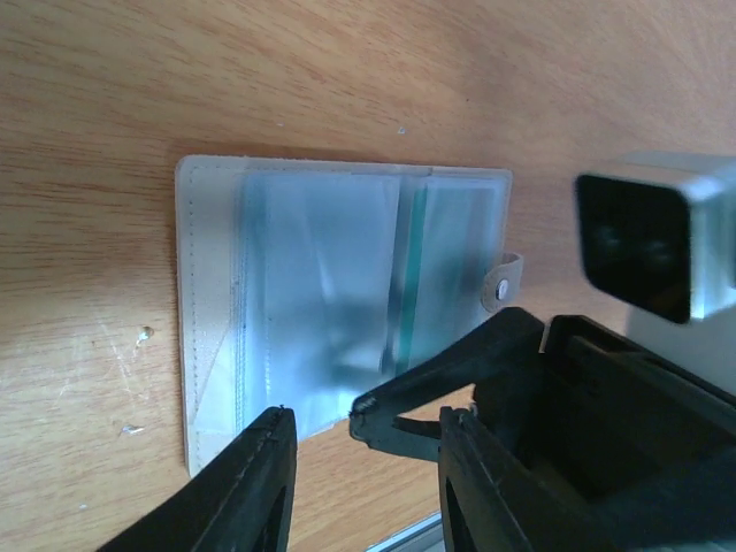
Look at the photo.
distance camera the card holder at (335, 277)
About 162 millimeters.
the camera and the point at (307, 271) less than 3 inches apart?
No.
